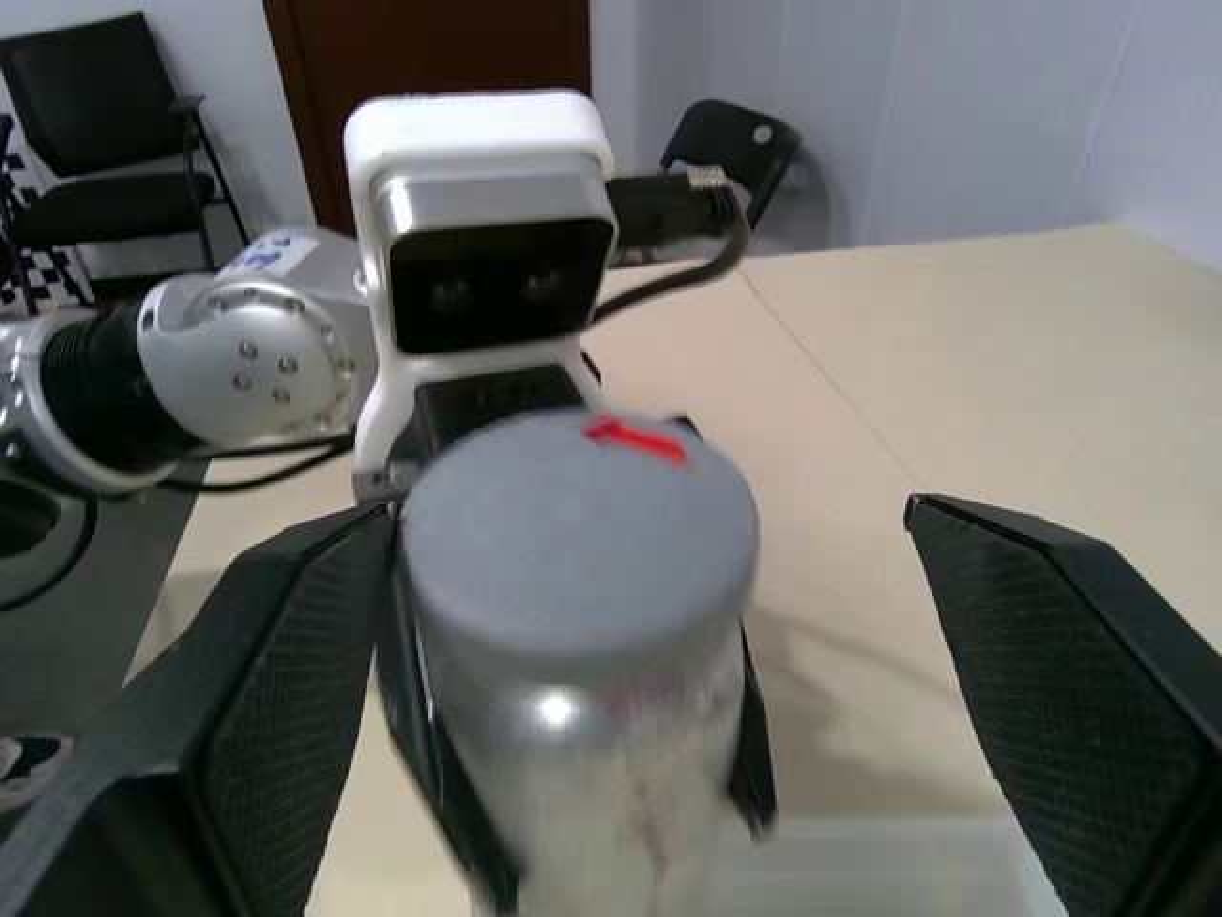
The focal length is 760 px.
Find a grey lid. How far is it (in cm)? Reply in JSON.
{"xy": [558, 545], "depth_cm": 9.0}
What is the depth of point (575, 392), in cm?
16.4
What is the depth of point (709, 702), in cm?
9.2
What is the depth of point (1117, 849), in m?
0.06
